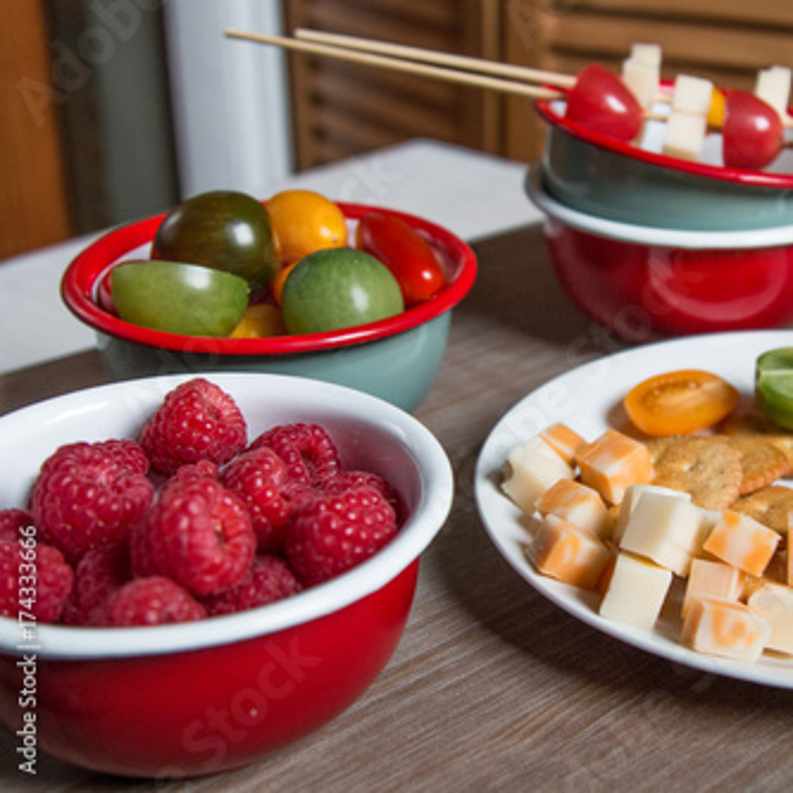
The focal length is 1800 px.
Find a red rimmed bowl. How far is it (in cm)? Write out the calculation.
Position in the image: (310, 356)
Endpoints: (63, 298), (448, 332)
Span in the image = √((448 - 63)² + (332 - 298)²) = 386 px
Real span ≈ 10.6 cm
Depth = focal length · real span / span in the image = 1800 · 10.6 / 386 = 49.4 cm
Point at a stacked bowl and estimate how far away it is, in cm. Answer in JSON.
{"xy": [684, 232], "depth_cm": 55.4}
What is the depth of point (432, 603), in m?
0.463
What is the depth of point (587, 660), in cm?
44.5
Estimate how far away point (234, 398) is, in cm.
44.5
